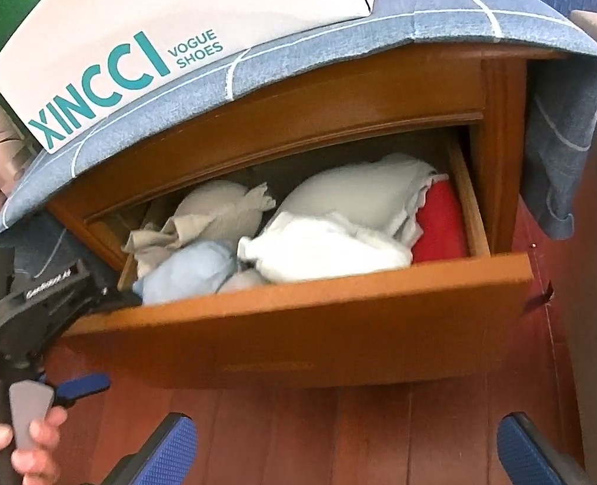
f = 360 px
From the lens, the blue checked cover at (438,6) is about 14cm away.
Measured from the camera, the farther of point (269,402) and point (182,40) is point (269,402).
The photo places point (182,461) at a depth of 9cm.
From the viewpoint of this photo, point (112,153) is 20cm away.
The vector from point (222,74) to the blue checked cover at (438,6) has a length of 11cm.
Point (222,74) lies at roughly 17cm from the camera.
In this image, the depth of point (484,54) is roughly 15cm.
